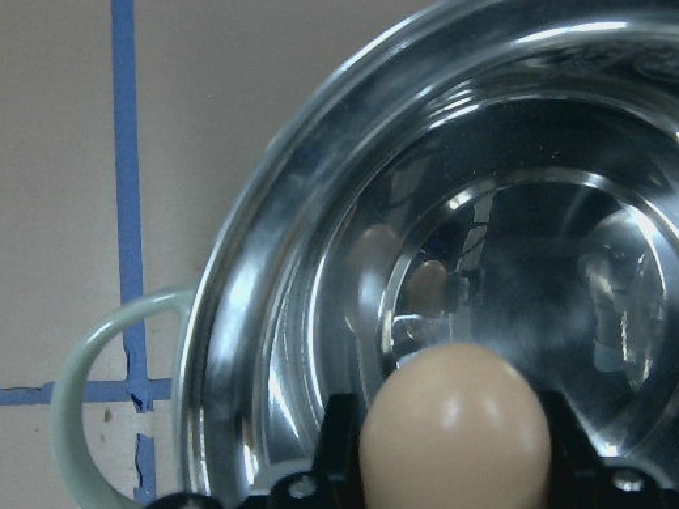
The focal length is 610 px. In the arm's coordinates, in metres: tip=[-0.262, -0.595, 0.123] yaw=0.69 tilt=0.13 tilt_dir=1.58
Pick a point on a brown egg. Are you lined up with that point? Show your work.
Brown egg: pixel (455, 442)
Where the gripper would land: (444, 430)
Offset right in the picture ≈ 0.000 m
Offset up in the picture ≈ 0.005 m
Picture right, in the arm's axes = (cos(yaw), sin(yaw)) = (cos(0.69), sin(0.69)) = (0.771, 0.637)
Picture up, in the arm's axes = (-sin(yaw), cos(yaw)) = (-0.637, 0.771)
Move = offset right × picture right + offset up × picture up = 0.000 × (0.771, 0.637) + 0.005 × (-0.637, 0.771) = (-0.003, 0.004) m
Target = tip + move = (-0.262, -0.595) + (-0.003, 0.004) = (-0.265, -0.591) m
Distance to move = √((-0.003)² + 0.004²) = 0.005 m
Lined up (within 0.02 m)? 0.005 < 0.02, so yes
